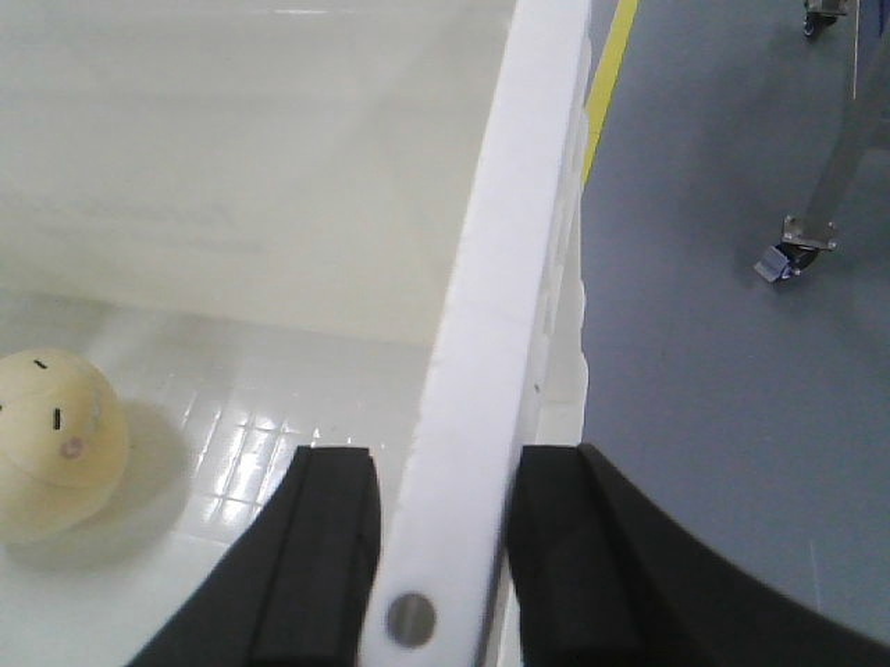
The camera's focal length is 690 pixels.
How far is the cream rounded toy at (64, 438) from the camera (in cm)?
30.4
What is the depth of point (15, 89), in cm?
25.1
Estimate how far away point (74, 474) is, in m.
0.290
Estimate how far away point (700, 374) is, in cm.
126.0
